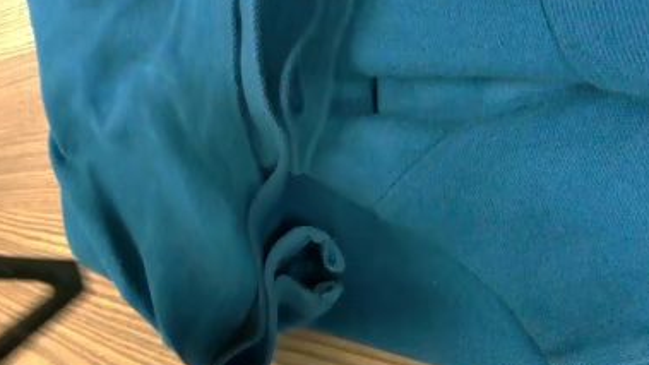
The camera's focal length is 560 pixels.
The distance between the lens and the spot at (374,127) is 0.222m.
The spot at (529,7) sits 0.181m from the camera.
The depth at the spot at (315,336) is 0.271m.
Of the spot at (646,149) and the spot at (232,19), the more distant from the viewpoint is the spot at (232,19).
A string stretched from the spot at (488,108) to the spot at (315,336) would measure 0.135m.
The depth at the spot at (589,28) is 0.171m.
The estimated distance from the spot at (646,149) to the spot at (232,19) is 0.142m.
From where the picture was taken, the spot at (488,108) is about 0.201m away.
